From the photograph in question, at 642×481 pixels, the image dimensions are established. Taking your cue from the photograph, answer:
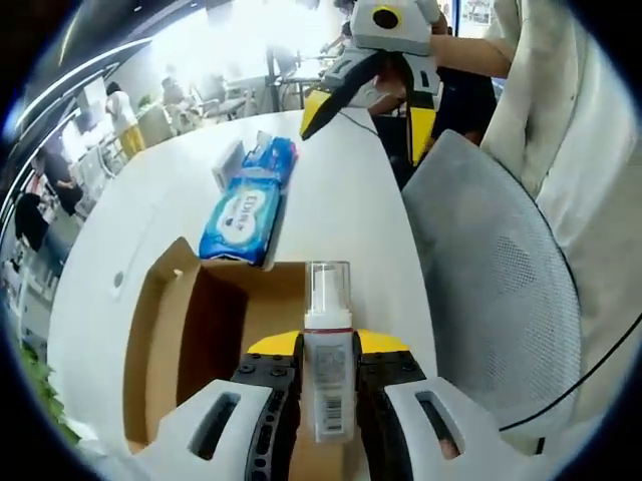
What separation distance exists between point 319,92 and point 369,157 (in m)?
0.33

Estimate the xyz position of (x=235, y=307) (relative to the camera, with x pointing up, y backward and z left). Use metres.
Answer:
(-0.092, -0.254, 0.125)

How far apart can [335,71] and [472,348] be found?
36.1 cm

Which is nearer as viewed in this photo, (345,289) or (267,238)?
(345,289)

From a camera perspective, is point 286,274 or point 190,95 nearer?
point 286,274

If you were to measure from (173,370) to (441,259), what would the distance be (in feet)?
1.26

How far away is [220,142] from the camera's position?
0.57 metres

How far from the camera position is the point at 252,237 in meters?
0.29

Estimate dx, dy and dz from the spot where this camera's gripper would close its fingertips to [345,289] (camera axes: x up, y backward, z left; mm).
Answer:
(20, -1, -13)

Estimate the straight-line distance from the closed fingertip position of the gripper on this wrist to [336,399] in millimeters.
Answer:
50

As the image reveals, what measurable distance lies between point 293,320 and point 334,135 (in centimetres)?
48.2

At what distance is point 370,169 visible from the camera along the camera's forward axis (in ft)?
1.42

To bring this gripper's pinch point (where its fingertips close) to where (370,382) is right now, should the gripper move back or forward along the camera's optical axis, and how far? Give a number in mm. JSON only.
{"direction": "back", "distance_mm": 63}

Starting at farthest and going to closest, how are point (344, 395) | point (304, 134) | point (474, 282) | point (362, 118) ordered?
point (362, 118)
point (474, 282)
point (304, 134)
point (344, 395)

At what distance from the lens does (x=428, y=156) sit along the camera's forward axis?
0.32 metres

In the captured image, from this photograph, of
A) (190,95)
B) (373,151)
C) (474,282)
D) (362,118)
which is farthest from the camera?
(190,95)

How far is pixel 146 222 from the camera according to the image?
1.238 feet

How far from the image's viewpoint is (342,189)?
15.52 inches

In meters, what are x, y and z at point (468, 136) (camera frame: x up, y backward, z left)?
(0.460, -0.721, -0.634)

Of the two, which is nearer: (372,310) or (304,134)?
(304,134)

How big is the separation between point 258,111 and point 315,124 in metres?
2.65

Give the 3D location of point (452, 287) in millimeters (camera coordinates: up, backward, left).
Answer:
(-73, -272, -185)

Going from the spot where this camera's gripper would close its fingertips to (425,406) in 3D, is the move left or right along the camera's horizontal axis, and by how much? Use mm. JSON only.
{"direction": "right", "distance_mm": 34}

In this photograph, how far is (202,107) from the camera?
76.55 inches

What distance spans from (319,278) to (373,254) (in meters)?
0.20

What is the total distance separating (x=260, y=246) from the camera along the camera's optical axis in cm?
29.1

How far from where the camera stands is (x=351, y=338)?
0.356ft
